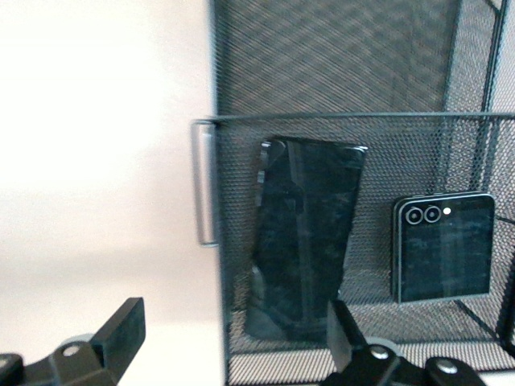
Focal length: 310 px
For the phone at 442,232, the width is 8 cm.
